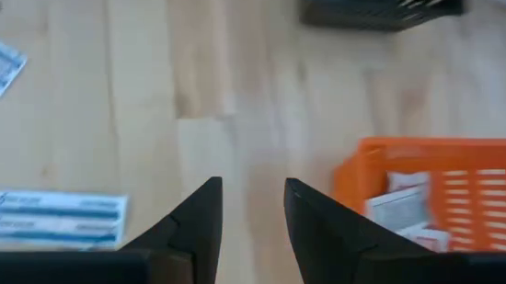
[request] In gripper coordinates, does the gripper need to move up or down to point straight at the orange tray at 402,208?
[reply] down
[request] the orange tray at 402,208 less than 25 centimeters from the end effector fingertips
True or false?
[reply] true
